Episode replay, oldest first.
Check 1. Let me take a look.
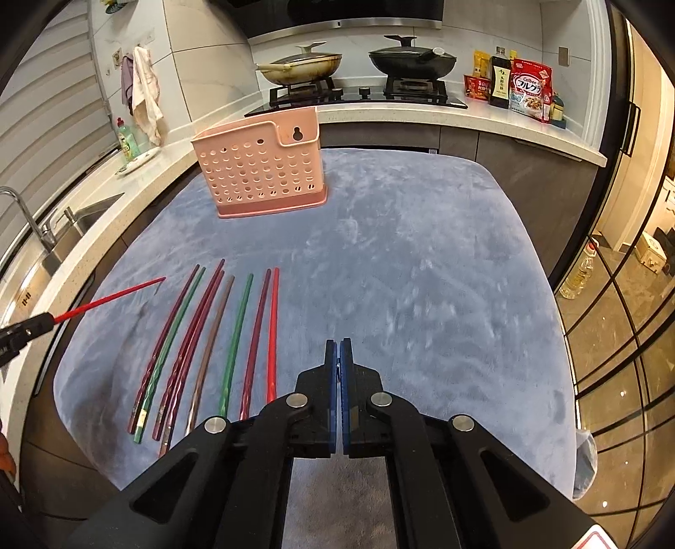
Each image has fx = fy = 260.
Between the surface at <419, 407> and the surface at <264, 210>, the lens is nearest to the surface at <419, 407>.
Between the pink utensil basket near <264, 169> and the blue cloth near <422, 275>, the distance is 0.257 meters.
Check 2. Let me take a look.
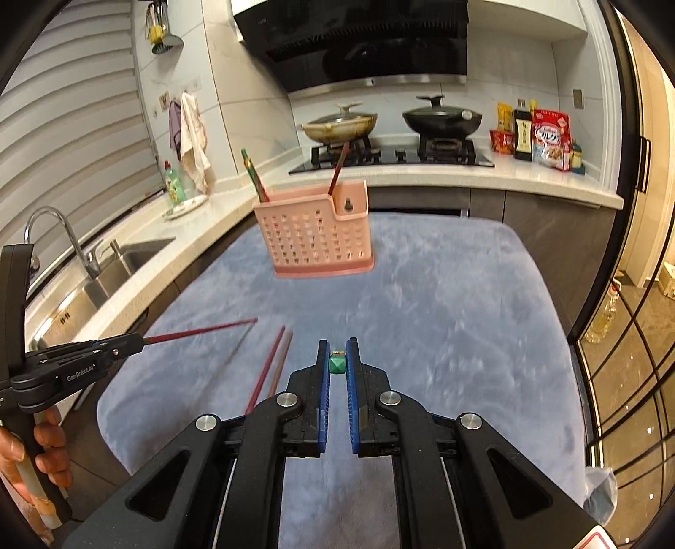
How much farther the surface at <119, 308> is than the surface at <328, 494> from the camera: 0.206 meters.
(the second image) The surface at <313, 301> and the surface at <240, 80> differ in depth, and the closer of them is the surface at <313, 301>.
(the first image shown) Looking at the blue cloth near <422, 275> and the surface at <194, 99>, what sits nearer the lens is the blue cloth near <422, 275>.
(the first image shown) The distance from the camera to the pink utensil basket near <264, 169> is 0.336 meters.
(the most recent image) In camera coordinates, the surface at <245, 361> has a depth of 0.335 meters.
